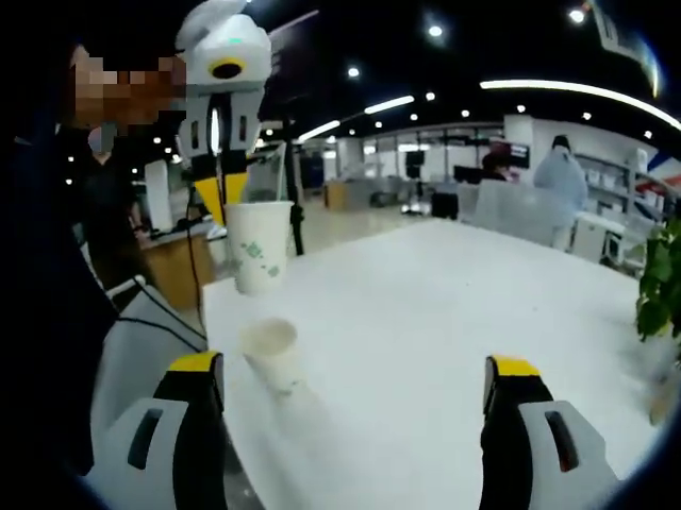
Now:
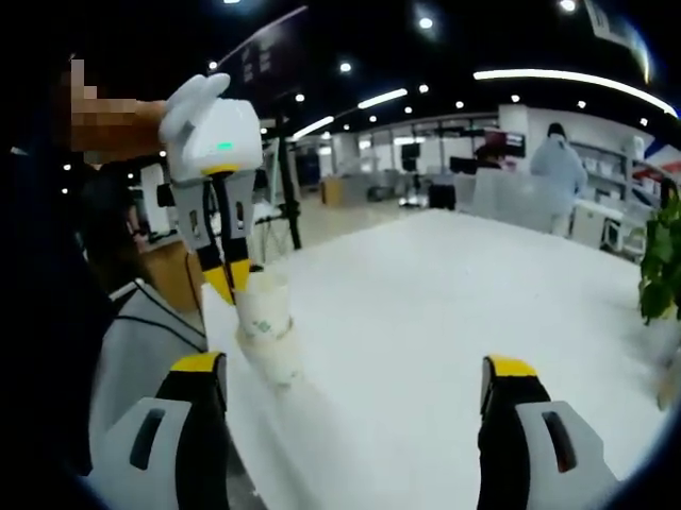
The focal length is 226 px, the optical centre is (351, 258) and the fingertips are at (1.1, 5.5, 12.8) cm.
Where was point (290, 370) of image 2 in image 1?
[291, 378]
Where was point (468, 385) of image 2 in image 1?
[471, 391]
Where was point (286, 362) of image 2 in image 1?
[288, 371]
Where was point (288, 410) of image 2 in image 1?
[289, 416]
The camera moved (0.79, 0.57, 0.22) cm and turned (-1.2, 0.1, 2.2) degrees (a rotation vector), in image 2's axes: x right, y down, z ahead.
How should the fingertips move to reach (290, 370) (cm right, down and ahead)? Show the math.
Same point in image 1: (291, 378)
Lens distortion: too large to triangulate
Depth by eye ≈ 24.2 cm
Right of the camera ≈ -7.4 cm
Down from the camera ≈ 13.5 cm
Offset = (right, down, depth) - fingertips = (-7.4, 13.5, 24.2) - (1.1, 5.5, 12.8) = (-8.5, 8.0, 11.4) cm
Between the fingers? no
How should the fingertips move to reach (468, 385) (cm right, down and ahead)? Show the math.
Same point in image 1: (471, 391)
Lens distortion: too large to triangulate
Depth by eye ≈ 23.9 cm
Right of the camera ≈ 15.9 cm
Down from the camera ≈ 17.2 cm
Offset = (right, down, depth) - fingertips = (15.9, 17.2, 23.9) - (1.1, 5.5, 12.8) = (14.8, 11.7, 11.1) cm
Between the fingers? no
